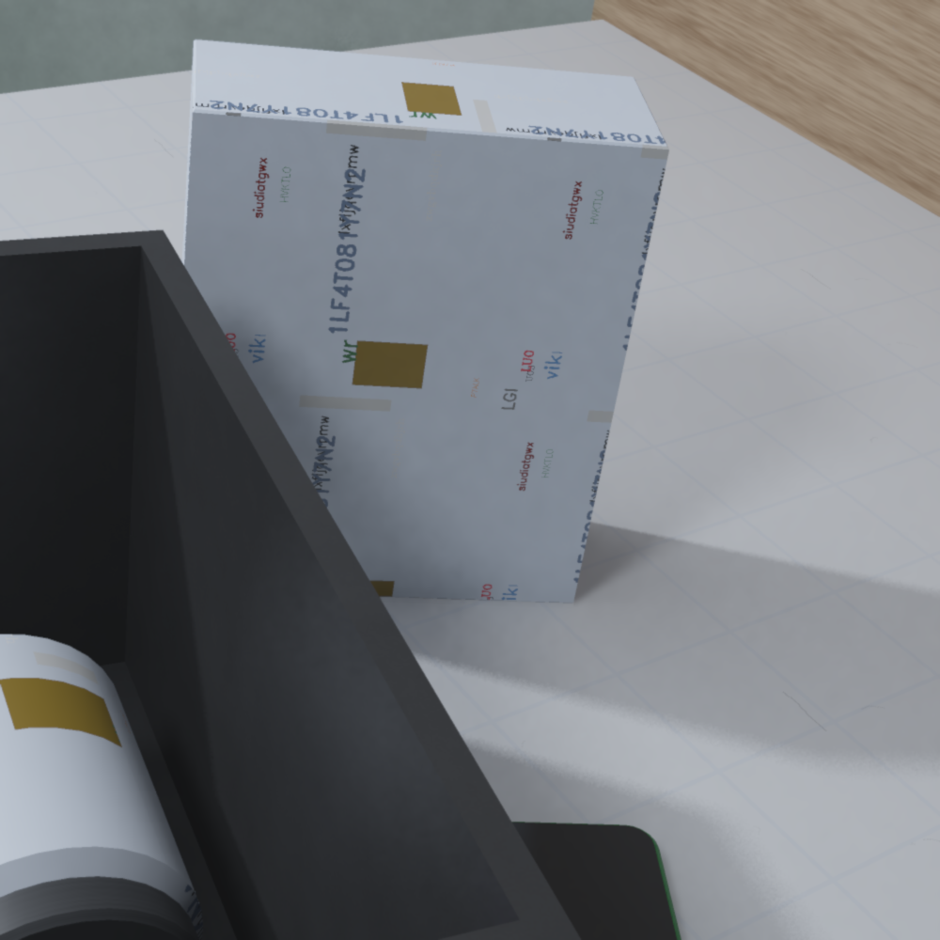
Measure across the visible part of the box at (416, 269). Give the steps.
Real span ≈ 20.4 cm
Opposite edges: (388, 596), (434, 60)
Span in the image = √((434 − 388)² + (596 − 60)²) = 538 px
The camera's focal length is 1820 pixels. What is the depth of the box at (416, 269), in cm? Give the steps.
Depth = focal length × real span / span in the image = 1820 × 20.4 / 538 = 69.0 cm
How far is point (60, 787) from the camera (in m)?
0.477
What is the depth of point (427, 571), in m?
0.701
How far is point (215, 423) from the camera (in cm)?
50.6
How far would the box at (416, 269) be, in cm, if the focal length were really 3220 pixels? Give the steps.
Depth = focal length × real span / span in the image = 3220 × 20.4 / 538 = 122.1 cm
